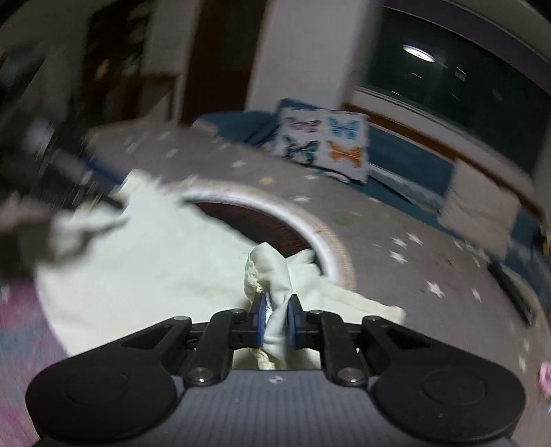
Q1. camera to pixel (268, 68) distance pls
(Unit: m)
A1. Somewhere near 1.81 m.

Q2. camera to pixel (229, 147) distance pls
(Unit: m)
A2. Somewhere near 0.56 m.

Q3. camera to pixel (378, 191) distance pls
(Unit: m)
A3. Somewhere near 1.50 m.

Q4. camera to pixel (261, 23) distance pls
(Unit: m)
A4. Somewhere near 1.67 m.

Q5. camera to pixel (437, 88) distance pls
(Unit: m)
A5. Somewhere near 1.77 m.

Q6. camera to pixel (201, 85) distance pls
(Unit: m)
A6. Somewhere near 2.20 m.

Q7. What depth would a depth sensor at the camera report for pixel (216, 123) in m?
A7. Pixel (216, 123) sits about 1.34 m away.

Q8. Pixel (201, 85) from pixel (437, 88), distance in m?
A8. I'd say 2.36 m.

